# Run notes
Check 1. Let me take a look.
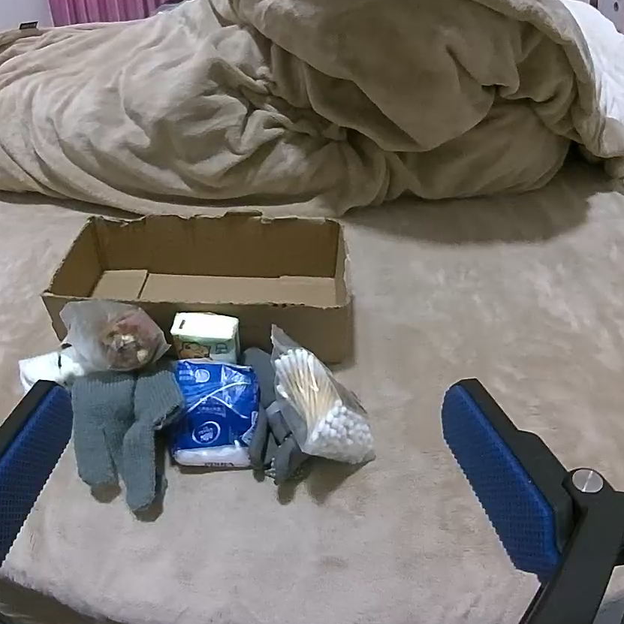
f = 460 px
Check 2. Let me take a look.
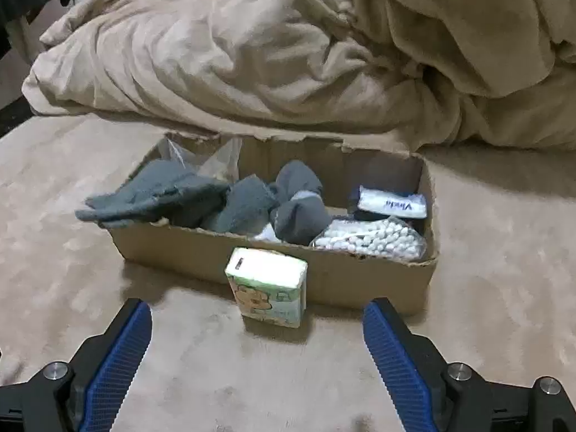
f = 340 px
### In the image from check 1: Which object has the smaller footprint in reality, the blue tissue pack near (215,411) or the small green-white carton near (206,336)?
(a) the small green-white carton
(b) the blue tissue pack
a

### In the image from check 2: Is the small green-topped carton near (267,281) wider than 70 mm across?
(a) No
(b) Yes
a

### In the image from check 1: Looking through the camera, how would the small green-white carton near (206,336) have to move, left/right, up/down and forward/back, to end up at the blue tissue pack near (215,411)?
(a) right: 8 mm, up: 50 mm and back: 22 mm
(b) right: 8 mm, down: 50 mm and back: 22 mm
b

